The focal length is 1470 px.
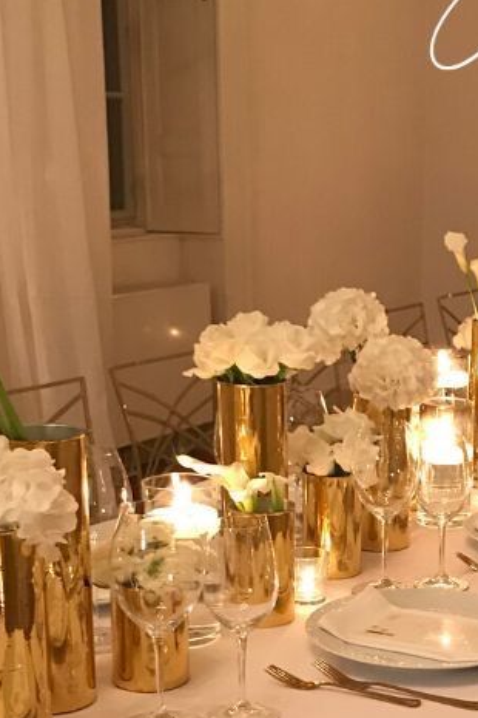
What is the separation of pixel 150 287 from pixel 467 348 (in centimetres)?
344

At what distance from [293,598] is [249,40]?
463 cm

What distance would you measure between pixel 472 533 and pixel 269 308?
14.4 ft

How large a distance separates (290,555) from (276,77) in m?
4.84

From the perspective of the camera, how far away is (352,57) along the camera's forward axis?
7.13m

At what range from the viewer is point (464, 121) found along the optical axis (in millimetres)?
7778

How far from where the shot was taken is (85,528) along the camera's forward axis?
5.41 ft

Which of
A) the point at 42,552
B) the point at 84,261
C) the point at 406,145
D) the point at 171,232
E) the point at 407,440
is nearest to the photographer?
the point at 42,552

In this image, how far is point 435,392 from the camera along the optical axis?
93.6 inches

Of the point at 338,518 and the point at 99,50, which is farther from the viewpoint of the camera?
the point at 99,50

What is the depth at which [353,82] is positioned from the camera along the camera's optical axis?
7.16 meters

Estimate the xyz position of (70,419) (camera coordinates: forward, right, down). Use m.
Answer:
(5.33, -0.61, 0.22)

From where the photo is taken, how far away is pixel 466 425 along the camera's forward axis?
2.46 meters

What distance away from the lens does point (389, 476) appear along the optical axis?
2.12 meters

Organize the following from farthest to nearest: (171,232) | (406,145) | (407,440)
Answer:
(406,145) → (171,232) → (407,440)

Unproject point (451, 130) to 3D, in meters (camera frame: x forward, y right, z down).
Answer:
(7.83, 1.11, -1.19)

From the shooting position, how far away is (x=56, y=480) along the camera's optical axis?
1434mm

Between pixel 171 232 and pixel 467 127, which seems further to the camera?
pixel 467 127

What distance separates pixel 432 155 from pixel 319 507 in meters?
6.03

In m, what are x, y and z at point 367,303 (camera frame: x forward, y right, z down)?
(2.24, 0.20, -0.08)

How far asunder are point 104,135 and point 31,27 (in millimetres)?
510

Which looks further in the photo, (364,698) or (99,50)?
(99,50)

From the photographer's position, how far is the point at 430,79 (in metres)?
7.82
